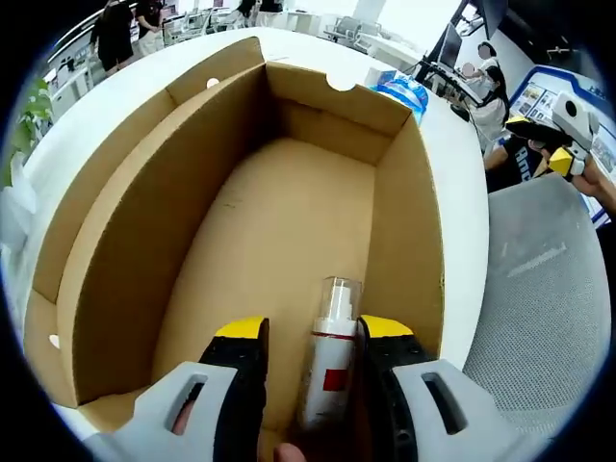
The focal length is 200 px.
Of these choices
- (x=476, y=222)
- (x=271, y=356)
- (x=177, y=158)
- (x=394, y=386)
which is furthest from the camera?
(x=476, y=222)

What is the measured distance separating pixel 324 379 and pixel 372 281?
0.083 metres

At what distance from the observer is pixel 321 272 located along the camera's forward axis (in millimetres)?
159

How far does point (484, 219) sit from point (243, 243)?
1.202ft

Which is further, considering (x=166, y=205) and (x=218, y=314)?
(x=218, y=314)

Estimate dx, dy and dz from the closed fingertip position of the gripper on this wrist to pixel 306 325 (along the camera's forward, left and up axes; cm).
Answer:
(1.4, 0.4, -2.0)

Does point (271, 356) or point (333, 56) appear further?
point (333, 56)

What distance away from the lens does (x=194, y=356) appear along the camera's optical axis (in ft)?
0.350

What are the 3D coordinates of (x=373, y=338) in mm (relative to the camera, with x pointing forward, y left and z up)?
(82, -27, -50)

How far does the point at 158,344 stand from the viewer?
0.329ft

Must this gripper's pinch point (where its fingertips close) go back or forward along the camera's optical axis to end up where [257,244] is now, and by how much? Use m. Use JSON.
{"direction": "forward", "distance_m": 0.032}

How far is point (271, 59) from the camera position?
353 mm

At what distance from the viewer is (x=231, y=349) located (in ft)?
0.234

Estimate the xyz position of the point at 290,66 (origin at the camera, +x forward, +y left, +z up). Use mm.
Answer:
(143, 24, 150)

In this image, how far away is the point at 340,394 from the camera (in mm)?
96

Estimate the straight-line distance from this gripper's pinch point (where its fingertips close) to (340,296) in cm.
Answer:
2.0

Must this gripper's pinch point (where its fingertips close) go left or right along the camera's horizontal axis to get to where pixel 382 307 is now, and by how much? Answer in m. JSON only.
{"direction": "right", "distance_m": 0.047}

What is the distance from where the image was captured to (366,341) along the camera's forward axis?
3.31 inches

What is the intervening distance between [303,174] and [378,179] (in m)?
0.081

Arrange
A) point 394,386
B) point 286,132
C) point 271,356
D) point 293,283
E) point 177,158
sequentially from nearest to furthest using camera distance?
point 394,386, point 177,158, point 271,356, point 293,283, point 286,132

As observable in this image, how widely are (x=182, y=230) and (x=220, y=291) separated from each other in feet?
0.174

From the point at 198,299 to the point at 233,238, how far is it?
5.7 centimetres

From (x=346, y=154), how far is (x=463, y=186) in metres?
0.231

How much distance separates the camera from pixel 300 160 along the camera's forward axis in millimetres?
207

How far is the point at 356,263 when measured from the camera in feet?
0.561

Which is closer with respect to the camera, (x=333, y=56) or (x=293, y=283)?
(x=293, y=283)

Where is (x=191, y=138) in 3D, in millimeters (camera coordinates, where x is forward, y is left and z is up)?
(101, 79, 58)
